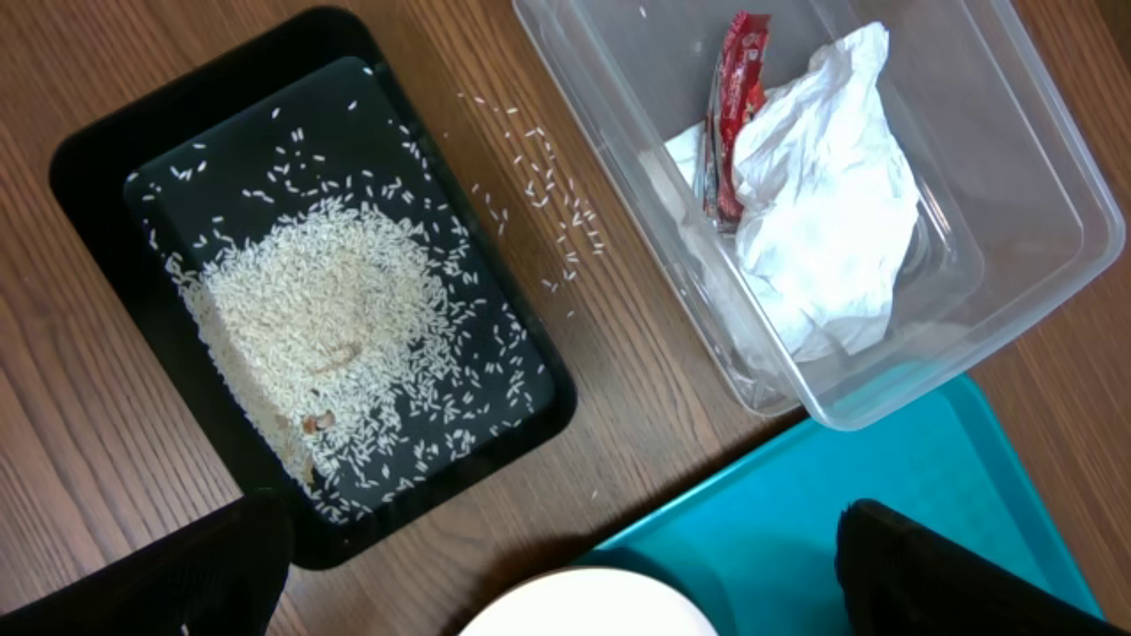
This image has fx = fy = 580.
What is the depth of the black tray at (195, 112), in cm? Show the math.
Physical size ≈ 28.7 cm
Edges: (189, 75), (441, 500)
Size in the image = √((441 - 189)² + (500 - 75)²) = 494 px
Depth = focal length × physical size / size in the image = 580 × 28.7 / 494 = 33.7 cm
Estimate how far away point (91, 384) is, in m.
0.330
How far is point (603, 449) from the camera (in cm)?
36.4
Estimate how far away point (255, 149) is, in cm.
34.0
